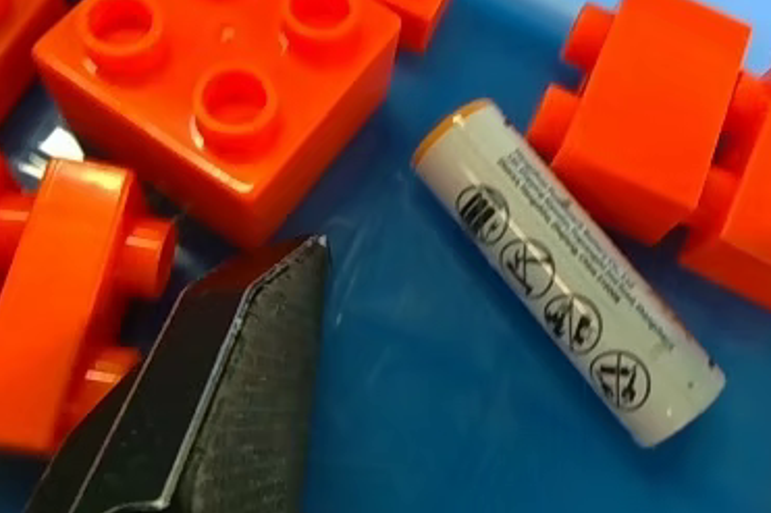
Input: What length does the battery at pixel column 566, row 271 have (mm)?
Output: 48 millimetres.
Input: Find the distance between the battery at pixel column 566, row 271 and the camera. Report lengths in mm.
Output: 101 millimetres.
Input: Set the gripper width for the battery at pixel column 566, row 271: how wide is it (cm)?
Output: 1.3 centimetres.
